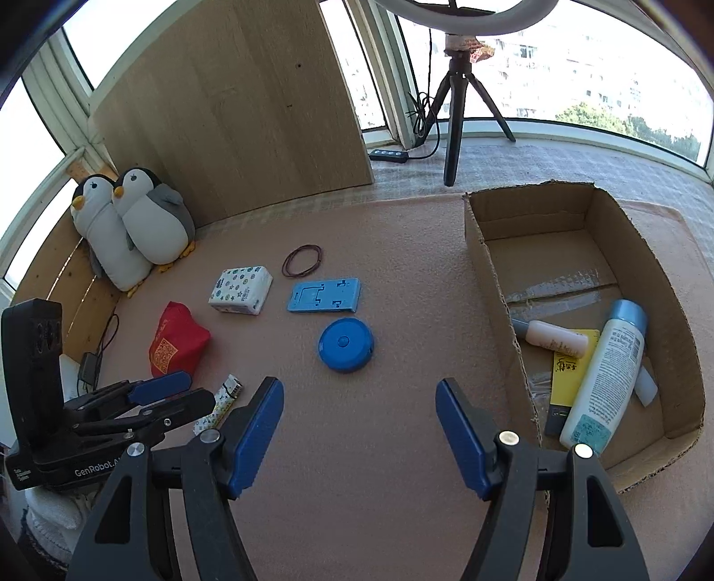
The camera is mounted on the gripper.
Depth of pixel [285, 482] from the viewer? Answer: 19.9 centimetres.
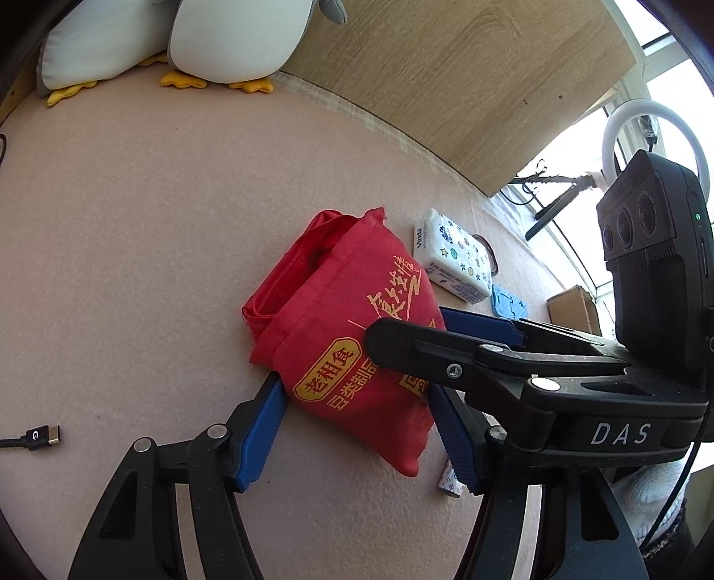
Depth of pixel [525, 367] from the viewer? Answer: 6.3 centimetres.
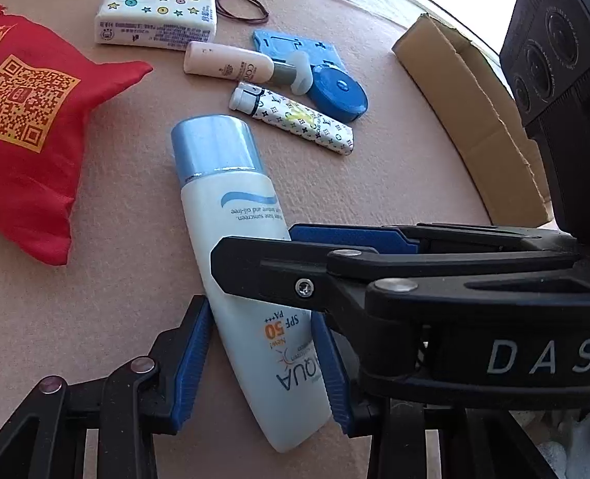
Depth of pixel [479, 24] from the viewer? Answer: 64.8 centimetres.
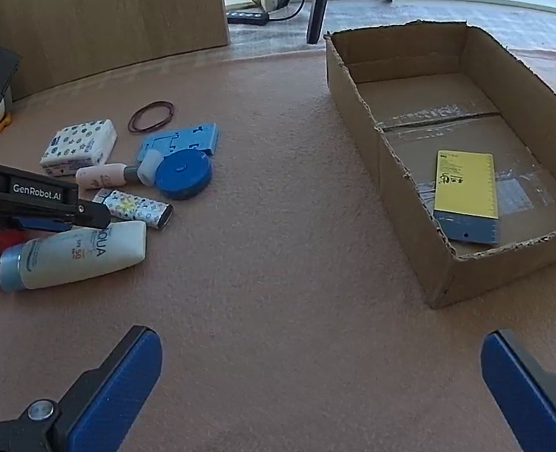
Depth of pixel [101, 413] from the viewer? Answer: 7.4 centimetres.
